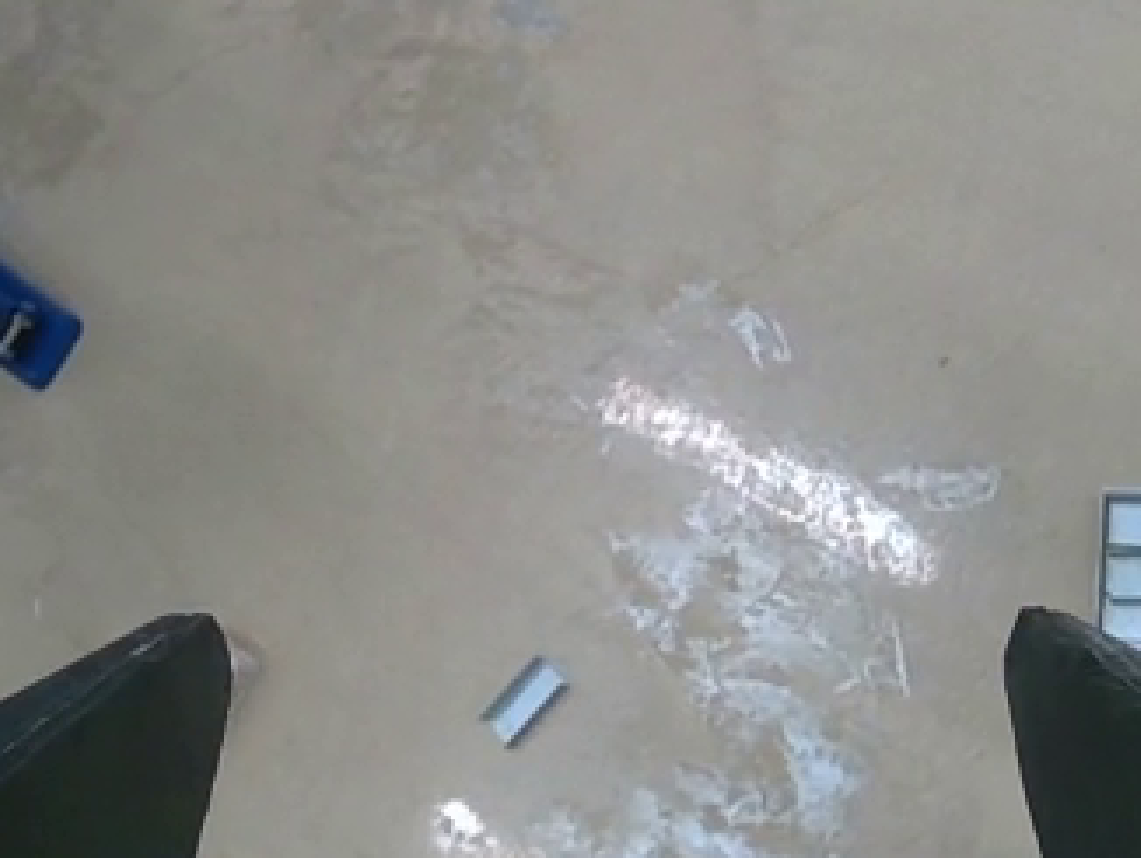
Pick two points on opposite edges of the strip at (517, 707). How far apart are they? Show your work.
True size: about 2.8 cm
Opposite edges: (495, 734), (555, 665)
Size in pixels = sqrt((555 - 495)^2 + (734 - 665)^2) = 91 px
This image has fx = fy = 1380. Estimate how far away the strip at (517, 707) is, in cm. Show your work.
Depth = focal length * true size / size in pixels = 1380 * 2.8 / 91 = 42.5 cm
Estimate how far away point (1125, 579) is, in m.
0.35
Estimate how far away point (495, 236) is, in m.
0.47
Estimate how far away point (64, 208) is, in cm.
55.5
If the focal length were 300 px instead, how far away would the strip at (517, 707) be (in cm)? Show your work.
Depth = focal length * true size / size in pixels = 300 * 2.8 / 91 = 9.2 cm
